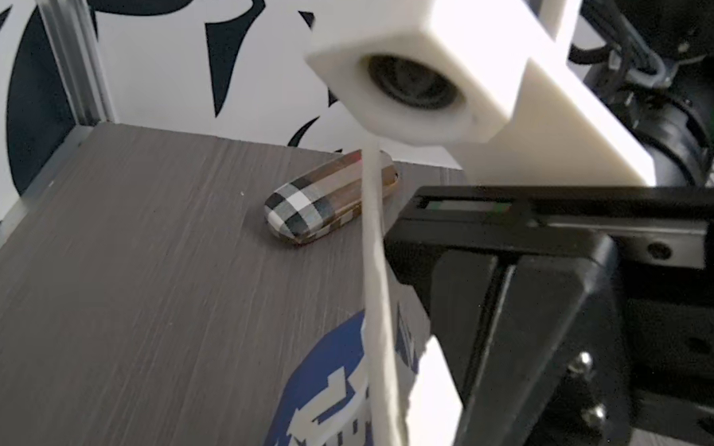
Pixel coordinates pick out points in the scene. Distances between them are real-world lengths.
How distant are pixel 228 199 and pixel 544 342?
1.642ft

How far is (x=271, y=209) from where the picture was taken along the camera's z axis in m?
0.519

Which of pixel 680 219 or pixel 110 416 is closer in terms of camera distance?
pixel 680 219

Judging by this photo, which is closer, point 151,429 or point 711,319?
point 711,319

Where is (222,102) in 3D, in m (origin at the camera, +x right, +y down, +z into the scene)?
(-0.160, -0.134, 0.688)

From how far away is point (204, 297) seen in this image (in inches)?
18.85

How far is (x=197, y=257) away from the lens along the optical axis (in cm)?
51.4

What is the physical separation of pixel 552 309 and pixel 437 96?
0.052 meters

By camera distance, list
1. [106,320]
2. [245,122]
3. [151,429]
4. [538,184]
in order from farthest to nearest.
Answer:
[245,122], [106,320], [151,429], [538,184]

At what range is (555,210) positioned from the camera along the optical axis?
139mm

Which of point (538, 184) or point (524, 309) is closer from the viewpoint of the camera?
point (524, 309)

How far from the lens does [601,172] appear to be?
0.418 ft

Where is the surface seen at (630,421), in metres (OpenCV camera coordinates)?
(0.077, 0.053, 0.140)

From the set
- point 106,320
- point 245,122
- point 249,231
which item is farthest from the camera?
point 245,122

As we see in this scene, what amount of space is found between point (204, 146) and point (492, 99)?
594 mm

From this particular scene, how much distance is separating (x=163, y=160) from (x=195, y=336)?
24.6 centimetres

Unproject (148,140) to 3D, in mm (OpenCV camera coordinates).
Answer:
(-235, -85, 648)

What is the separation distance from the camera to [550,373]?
0.111 metres

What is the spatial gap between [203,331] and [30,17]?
0.372 meters

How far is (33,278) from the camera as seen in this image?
0.484 m

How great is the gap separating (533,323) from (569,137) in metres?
0.040

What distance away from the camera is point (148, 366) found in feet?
1.385

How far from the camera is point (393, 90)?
0.331 feet
